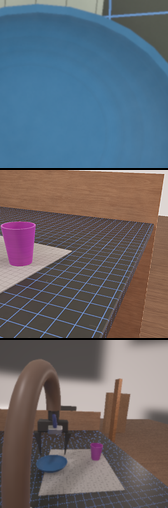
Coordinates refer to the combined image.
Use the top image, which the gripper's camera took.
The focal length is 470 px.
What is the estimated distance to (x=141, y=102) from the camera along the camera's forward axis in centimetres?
21.1

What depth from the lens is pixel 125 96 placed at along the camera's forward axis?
0.213 metres

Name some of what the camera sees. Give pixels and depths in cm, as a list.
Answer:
- bowl (31,150): 22.1 cm

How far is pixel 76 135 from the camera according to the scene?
0.729 ft

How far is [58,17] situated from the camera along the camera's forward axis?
0.584ft
